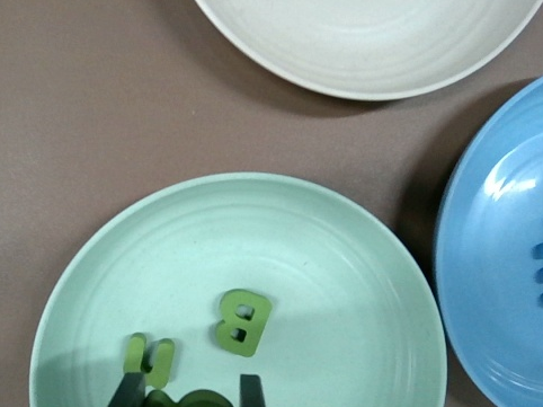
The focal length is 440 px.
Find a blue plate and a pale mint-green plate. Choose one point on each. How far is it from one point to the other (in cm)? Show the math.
Blue plate: at (506, 221), depth ≈ 23.4 cm
Pale mint-green plate: at (348, 360), depth ≈ 23.1 cm
Difference in the image plane ≈ 11.3 cm
Depth difference = 23.4 - 23.1 = 0.3 cm
Distance = sqrt(difference in the image plane^2 + depth difference^2) = sqrt(11.3^2 + 0.3^2) = 11.3 cm
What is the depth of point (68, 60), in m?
0.21
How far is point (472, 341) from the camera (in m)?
0.23
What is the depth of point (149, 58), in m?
0.22
